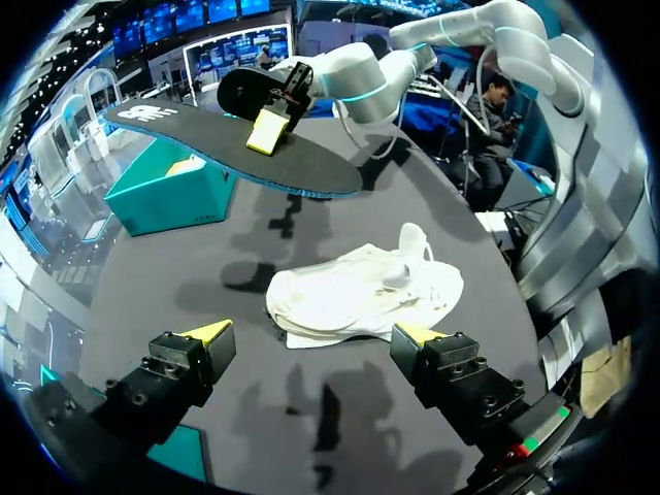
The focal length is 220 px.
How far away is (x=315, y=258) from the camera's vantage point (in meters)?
0.378

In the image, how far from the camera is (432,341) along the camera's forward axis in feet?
0.241

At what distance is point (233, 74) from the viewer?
177 millimetres

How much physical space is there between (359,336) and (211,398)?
23.7cm

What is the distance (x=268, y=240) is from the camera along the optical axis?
402 mm

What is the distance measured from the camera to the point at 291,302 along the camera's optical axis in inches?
8.82

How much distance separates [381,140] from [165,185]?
68.0 cm

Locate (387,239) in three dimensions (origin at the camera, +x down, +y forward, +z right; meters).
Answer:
(-0.014, 0.405, 0.121)

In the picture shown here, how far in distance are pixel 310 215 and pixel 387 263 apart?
246 mm

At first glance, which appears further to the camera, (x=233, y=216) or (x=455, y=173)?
(x=455, y=173)

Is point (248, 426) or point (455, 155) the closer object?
point (248, 426)

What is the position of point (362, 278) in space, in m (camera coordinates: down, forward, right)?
(0.035, 0.237, 0.043)

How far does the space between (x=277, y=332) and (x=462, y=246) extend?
0.392 meters

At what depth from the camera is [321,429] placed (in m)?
0.208

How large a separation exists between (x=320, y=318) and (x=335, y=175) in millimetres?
146

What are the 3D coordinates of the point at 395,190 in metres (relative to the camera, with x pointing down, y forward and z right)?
(-0.140, 0.506, 0.177)

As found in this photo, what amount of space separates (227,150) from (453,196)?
0.560m

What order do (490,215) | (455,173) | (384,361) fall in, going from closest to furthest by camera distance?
(384,361) → (490,215) → (455,173)

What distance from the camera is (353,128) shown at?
76.7cm

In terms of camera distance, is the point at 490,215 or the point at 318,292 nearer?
the point at 318,292

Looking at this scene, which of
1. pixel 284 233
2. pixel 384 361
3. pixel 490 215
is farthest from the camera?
pixel 490 215

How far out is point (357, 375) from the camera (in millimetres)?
257

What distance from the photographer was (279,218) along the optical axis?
17.35 inches
